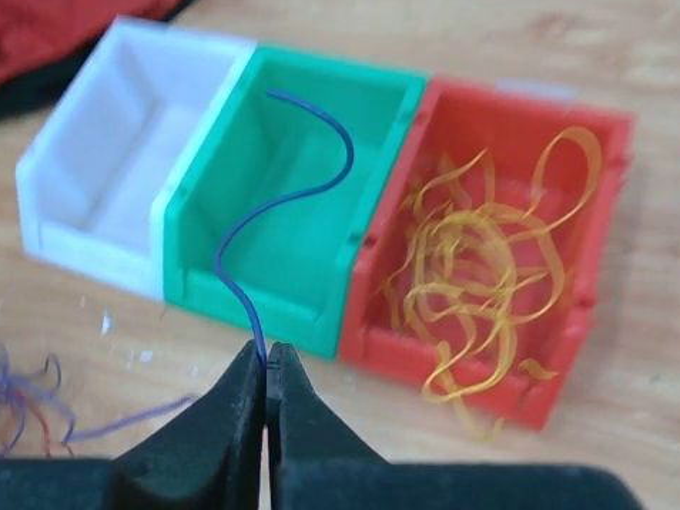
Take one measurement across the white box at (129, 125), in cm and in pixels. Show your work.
Physical size ≈ 18.9 cm
Endpoints: (75, 271), (166, 26)
Apparent size = √((166 − 75)² + (271 − 26)²) = 261 px
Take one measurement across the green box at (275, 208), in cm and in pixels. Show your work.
Physical size ≈ 18.4 cm
Endpoints: (236, 326), (325, 58)
Apparent size = √((325 − 236)² + (326 − 58)²) = 282 px
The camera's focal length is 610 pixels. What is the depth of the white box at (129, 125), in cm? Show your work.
Depth = focal length × physical size / apparent size = 610 × 18.9 / 261 = 44.2 cm
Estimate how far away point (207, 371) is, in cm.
40.7
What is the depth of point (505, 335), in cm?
32.8
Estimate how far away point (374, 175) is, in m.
0.359
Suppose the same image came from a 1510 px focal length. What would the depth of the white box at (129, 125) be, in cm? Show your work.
Depth = focal length × physical size / apparent size = 1510 × 18.9 / 261 = 109.3 cm
